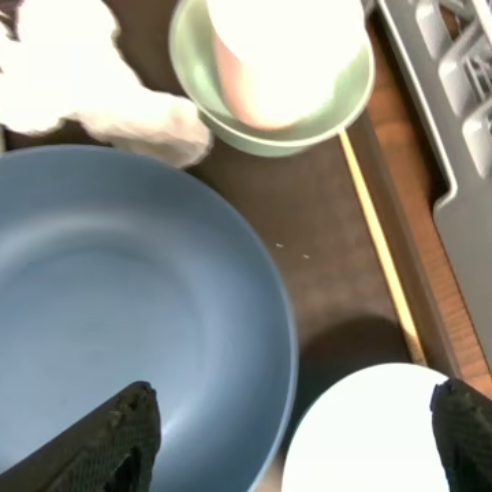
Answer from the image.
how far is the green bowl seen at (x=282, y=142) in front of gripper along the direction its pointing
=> 0.182 m.
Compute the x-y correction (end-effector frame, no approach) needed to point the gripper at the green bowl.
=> Left 0.006 m / up 0.014 m.
